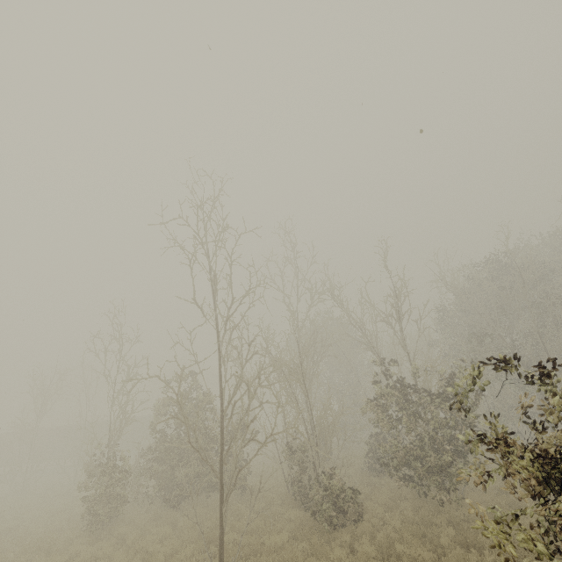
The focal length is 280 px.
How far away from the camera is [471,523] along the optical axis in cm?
962

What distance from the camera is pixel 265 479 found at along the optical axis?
19.5 meters

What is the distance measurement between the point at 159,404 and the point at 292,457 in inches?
331

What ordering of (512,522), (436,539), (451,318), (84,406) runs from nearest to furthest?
(512,522) < (436,539) < (451,318) < (84,406)

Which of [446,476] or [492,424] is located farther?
[446,476]

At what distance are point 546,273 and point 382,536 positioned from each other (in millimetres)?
18117

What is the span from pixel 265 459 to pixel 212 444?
12.8 m

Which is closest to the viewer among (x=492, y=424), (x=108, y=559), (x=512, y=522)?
(x=512, y=522)

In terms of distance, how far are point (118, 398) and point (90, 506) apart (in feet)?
15.3

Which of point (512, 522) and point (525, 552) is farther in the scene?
point (525, 552)

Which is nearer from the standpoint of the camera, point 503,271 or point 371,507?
point 371,507

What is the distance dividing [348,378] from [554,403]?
101ft

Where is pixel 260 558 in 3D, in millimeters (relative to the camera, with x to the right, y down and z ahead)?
(-678, 9126, 9227)

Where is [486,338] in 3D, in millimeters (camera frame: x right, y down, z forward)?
(13043, 3659, 17875)

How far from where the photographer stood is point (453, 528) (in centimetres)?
985

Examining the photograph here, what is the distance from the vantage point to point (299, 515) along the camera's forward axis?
1171 centimetres

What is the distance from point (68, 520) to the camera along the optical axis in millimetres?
15305

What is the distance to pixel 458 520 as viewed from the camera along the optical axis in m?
9.76

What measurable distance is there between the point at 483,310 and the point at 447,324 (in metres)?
4.05
